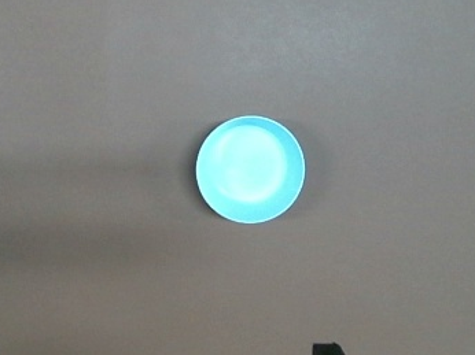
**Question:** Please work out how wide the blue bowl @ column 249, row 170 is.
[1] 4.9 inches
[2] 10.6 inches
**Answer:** [1] 4.9 inches

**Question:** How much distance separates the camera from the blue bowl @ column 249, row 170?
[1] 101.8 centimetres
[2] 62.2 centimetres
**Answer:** [2] 62.2 centimetres

